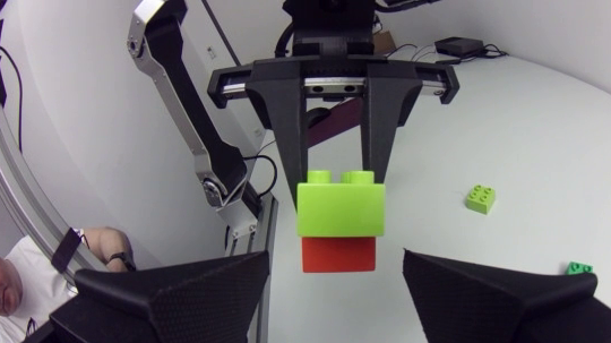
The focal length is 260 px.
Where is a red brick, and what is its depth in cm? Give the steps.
Position in the image: (337, 254)
Endpoints: (301, 255), (375, 254)
Size in pixels = √((375 - 301)² + (255 - 254)²) = 74 px
Actual size ≈ 3.1 cm
Distance from the camera = focal length · actual size / size in pixels = 260 · 3.1 / 74 = 10.9 cm
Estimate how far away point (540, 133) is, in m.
0.362
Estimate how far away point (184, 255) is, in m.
1.391
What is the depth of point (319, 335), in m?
0.270
